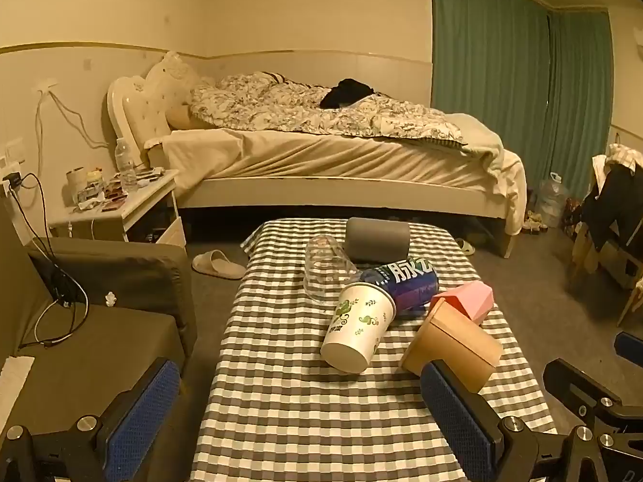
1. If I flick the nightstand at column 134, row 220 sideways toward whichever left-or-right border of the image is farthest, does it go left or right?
right
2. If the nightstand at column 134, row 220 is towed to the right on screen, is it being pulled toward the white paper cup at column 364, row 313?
yes
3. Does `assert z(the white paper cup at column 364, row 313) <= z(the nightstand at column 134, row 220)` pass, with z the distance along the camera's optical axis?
yes
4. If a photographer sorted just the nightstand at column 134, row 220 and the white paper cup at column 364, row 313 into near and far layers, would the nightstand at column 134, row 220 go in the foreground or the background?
the background
